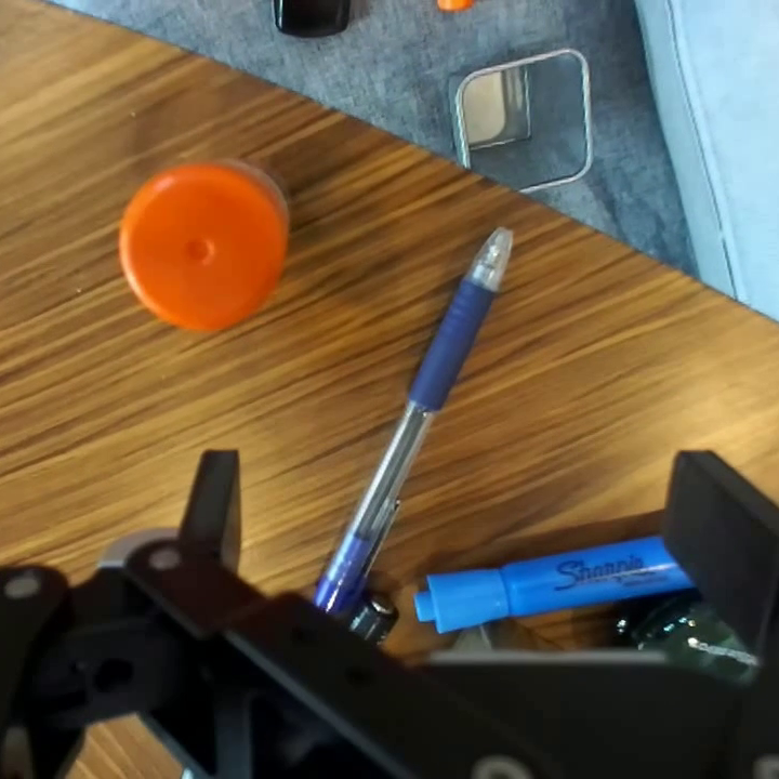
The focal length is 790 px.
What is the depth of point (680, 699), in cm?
8.9
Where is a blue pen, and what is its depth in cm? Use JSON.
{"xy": [346, 571], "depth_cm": 25.3}
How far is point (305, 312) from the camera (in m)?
0.235
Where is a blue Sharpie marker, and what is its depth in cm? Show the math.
Pixel: (616, 571)
Edges: (546, 557), (556, 609)
Size in the image = √((556 − 546)² + (609 − 557)²) = 53 px
Real size ≈ 1.6 cm
Depth = focal length × real size / size in the image = 790 × 1.6 / 53 = 23.8 cm
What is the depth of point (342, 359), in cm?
23.9
